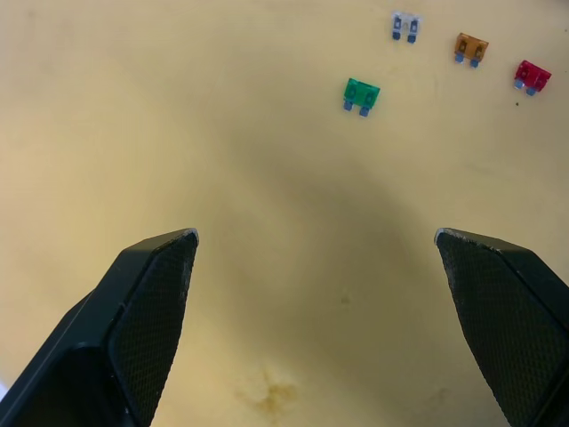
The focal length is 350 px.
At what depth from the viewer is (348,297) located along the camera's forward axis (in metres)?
0.156

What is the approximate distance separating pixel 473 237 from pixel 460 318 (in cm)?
2.2

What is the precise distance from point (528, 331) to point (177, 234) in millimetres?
81

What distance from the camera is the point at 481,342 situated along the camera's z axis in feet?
0.261

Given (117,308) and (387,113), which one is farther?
(387,113)

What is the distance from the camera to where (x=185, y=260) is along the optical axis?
0.301ft

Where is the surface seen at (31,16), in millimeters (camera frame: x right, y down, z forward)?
(-168, -127, 228)

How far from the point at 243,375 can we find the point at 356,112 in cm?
15.0

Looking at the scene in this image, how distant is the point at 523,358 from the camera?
0.066 metres

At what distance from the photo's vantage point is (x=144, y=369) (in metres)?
0.066

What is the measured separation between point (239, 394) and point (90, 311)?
10.6 centimetres

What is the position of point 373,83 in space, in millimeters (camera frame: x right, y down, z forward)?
(53, -76, 209)

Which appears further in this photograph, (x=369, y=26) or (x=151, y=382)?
(x=369, y=26)

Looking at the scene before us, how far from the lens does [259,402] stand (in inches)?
5.79

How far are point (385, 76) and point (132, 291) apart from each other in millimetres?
196

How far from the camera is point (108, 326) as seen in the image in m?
0.057

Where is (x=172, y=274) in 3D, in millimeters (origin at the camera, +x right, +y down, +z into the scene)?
(-26, 15, 81)

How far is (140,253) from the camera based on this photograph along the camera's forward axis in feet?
0.243

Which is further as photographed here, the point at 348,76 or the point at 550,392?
the point at 348,76

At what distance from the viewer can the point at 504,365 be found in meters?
0.071
